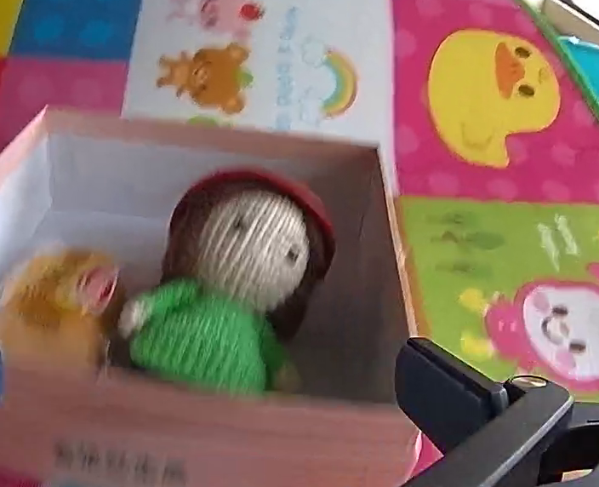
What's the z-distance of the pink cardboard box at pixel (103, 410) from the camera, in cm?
19.3 cm

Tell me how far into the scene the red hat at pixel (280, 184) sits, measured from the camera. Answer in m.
0.289 m

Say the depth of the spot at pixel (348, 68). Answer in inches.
18.5 in

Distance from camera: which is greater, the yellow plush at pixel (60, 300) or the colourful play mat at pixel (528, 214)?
The colourful play mat

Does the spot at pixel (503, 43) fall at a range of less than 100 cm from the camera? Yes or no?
Yes

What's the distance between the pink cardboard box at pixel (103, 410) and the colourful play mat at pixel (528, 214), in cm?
33.6 cm

